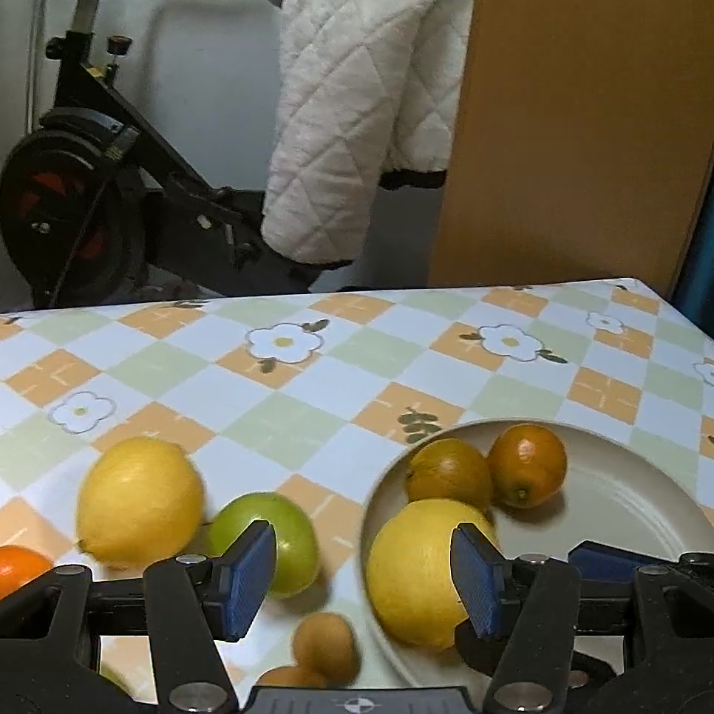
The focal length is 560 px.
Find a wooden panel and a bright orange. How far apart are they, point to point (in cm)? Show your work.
Wooden panel: pixel (587, 97), depth ≈ 50.7 cm
Bright orange: pixel (527, 465), depth ≈ 26.3 cm
Offset in the image plane ≈ 40.7 cm
Depth offset = 50.7 - 26.3 = 24.4 cm
Distance = √(offset in the image plane² + depth offset²) = √(40.7² + 24.4²) = 47.5 cm
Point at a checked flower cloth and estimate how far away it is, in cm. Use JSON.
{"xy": [298, 377], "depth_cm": 37.1}
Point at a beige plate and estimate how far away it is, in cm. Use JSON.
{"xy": [617, 503], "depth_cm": 28.8}
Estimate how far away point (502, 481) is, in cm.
26.9
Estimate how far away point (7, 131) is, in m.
1.11
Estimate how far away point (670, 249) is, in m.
0.59
